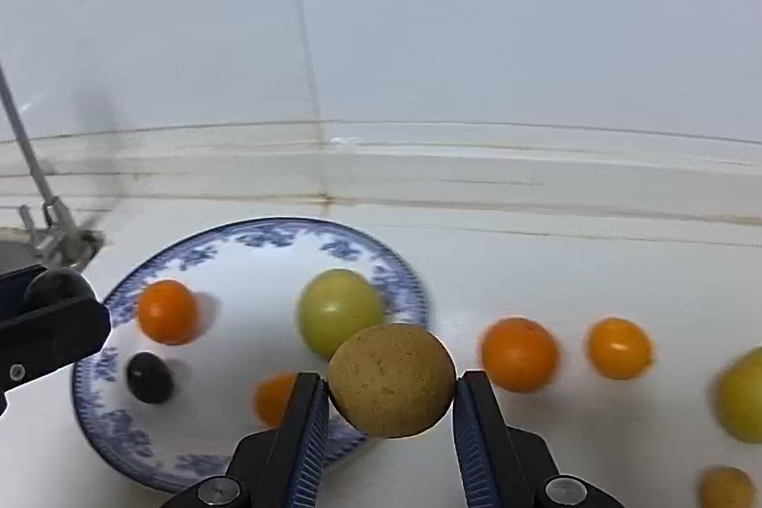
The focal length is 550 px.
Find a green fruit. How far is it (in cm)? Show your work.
Location: (339, 304)
Edges: (300, 333), (370, 284)
Size in the image = sqrt((370 - 300)**2 + (333 - 284)**2) = 85 px
Real size ~ 4.4 cm
Depth = focal length * real size / size in the image = 550 * 4.4 / 85 = 28.5 cm
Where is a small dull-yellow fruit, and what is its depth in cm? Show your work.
Location: (393, 376)
Edges: (328, 380), (455, 380)
Size in the image = 455 - 328 = 127 px
Real size ~ 2.8 cm
Depth = focal length * real size / size in the image = 550 * 2.8 / 127 = 12.1 cm
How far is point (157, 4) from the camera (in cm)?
36.1
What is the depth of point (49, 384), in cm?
28.7
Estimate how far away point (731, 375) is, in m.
0.217
